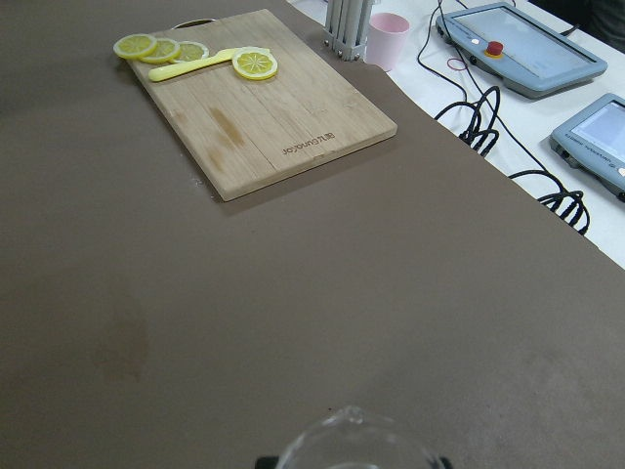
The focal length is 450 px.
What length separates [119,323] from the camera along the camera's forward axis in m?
0.382

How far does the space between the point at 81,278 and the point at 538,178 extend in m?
0.636

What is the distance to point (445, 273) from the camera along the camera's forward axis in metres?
0.446

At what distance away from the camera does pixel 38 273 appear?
405 mm

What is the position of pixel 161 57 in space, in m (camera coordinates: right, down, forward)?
(-0.199, -0.231, 0.592)

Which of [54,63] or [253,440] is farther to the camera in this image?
[54,63]

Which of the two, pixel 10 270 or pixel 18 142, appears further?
pixel 18 142

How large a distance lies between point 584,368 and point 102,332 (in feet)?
1.363

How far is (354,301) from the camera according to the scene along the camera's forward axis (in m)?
0.417

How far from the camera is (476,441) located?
0.348 metres

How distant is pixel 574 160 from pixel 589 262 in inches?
12.18

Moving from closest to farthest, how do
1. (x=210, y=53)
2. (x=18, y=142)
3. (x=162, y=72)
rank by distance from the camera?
(x=18, y=142), (x=162, y=72), (x=210, y=53)

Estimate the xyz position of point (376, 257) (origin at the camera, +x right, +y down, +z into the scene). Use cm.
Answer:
(6.3, 2.4, 45.1)

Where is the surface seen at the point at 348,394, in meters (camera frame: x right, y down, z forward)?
(0.028, 0.129, 0.362)

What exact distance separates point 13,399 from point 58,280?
105 millimetres

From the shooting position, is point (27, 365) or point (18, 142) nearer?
point (27, 365)

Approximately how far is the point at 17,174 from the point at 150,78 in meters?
0.194

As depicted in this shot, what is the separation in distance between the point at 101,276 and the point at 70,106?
262 mm

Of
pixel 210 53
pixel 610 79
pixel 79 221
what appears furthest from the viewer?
pixel 610 79

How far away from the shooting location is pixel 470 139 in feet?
2.188

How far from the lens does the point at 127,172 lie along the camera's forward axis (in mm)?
492

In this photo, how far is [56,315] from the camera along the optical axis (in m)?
0.381

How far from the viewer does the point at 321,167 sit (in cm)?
52.5
